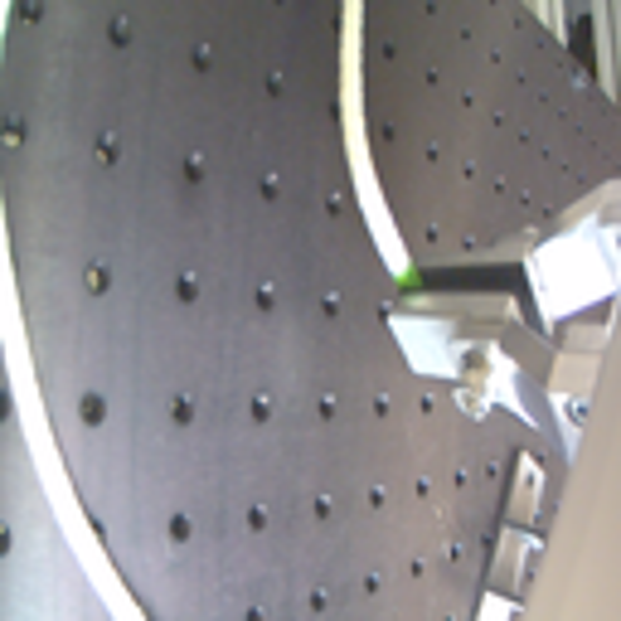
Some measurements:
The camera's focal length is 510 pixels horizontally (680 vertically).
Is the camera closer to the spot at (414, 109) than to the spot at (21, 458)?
no
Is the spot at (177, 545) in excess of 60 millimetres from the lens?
yes
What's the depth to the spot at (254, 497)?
approx. 148 millimetres
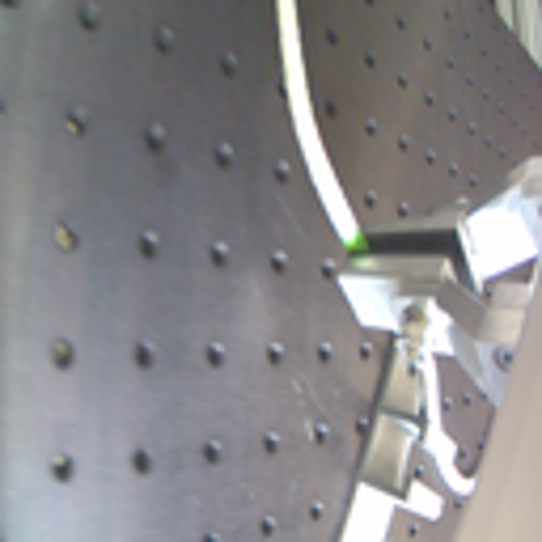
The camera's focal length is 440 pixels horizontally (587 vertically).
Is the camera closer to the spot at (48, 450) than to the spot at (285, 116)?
yes
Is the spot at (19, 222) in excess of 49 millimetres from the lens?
yes
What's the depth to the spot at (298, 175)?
approx. 169 millimetres
